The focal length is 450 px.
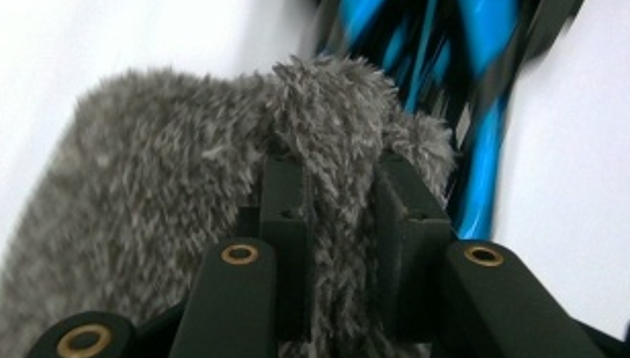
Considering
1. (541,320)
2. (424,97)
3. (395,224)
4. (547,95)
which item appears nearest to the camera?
(541,320)

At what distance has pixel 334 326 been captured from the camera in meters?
0.082

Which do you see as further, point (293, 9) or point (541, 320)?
point (293, 9)

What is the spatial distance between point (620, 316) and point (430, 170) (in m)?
0.099

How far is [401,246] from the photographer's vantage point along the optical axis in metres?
0.073

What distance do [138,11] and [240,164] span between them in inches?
4.17

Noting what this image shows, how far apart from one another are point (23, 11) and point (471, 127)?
16.9 centimetres

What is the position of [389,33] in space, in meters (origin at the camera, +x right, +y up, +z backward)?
(0.022, 0.044, -0.133)

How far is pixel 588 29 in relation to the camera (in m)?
0.167

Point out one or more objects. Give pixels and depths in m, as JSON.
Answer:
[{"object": "car", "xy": [434, 21], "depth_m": 0.135}, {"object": "cloth", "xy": [170, 176], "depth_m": 0.097}]

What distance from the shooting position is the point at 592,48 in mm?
166

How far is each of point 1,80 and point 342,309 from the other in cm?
15.4

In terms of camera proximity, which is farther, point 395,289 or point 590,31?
point 590,31

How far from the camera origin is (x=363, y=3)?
135 millimetres

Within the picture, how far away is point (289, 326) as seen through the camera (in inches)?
2.99

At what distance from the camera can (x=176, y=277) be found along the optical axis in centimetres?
9.2

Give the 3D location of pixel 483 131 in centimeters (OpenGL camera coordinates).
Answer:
(5.0, 1.4, -13.3)

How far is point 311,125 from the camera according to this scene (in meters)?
0.091
